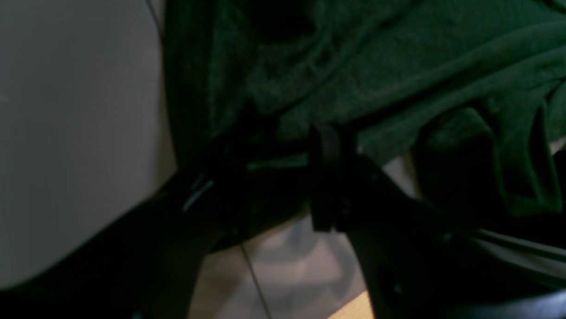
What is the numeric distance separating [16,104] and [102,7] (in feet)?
0.145

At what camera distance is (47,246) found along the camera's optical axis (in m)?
0.092

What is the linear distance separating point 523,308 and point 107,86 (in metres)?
0.129

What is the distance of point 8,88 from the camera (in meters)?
0.084

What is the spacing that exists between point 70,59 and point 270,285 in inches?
5.07

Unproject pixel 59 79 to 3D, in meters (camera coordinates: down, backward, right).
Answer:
(-0.028, -0.089, -0.078)

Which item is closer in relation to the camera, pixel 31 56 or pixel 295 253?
pixel 31 56

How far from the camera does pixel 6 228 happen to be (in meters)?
0.087

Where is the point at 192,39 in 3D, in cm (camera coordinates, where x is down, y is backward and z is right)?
(-4.9, -10.5, -3.7)

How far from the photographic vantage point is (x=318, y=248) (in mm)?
142

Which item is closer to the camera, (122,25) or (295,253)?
(122,25)

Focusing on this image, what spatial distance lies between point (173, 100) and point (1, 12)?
5.7 centimetres

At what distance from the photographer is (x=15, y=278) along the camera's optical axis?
0.089 m

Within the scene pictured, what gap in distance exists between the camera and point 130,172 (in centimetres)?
10.0

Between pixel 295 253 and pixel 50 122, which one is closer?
pixel 50 122

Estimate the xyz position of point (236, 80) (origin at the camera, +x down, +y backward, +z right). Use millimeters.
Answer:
(-34, -110, -20)

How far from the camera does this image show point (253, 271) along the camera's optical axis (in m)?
0.128

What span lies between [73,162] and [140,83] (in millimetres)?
38

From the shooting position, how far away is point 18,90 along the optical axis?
8.5cm

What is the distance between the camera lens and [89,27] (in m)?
0.091
